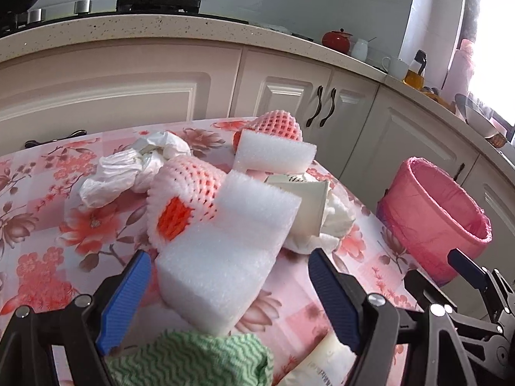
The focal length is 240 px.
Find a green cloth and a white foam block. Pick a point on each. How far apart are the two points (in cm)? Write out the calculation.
Green cloth: pixel (187, 385), depth: about 10.7 cm
White foam block: pixel (259, 150), depth: about 26.6 cm
Gap in the image plane: about 17.5 cm
Depth gap = 26.6 - 10.7 = 15.9 cm
Distance = sqrt(gap in the image plane^2 + depth gap^2) = sqrt(17.5^2 + 15.9^2) = 23.6 cm
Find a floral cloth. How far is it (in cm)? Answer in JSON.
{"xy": [29, 222], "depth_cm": 19.6}
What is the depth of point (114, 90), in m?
0.348
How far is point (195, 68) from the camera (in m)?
0.393
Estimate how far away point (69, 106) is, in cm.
31.9
